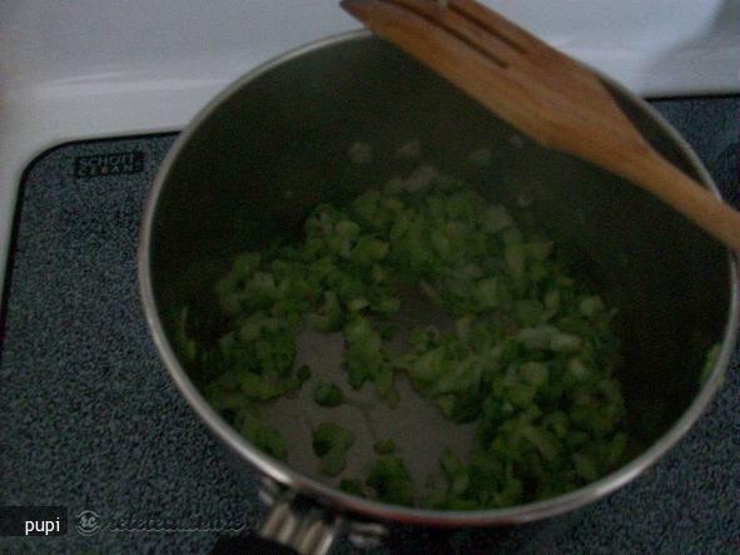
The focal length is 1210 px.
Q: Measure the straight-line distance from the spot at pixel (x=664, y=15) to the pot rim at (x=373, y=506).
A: 33.3 cm
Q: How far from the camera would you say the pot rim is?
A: 42.6 cm
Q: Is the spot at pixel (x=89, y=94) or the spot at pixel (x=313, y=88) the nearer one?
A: the spot at pixel (x=313, y=88)
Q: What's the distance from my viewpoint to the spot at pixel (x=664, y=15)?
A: 62.7 cm
